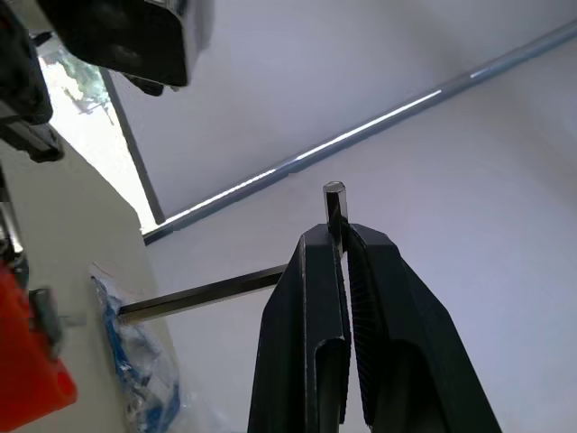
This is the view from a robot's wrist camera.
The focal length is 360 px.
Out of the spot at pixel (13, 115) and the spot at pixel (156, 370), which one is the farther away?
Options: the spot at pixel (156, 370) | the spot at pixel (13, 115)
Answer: the spot at pixel (156, 370)
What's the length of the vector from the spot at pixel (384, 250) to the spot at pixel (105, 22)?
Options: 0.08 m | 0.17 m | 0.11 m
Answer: 0.11 m
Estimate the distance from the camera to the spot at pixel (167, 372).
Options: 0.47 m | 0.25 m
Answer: 0.47 m
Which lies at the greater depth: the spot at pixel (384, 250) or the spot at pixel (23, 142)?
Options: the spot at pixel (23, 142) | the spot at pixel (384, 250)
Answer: the spot at pixel (23, 142)
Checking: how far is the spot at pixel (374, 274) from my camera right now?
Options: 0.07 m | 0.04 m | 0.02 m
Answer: 0.07 m
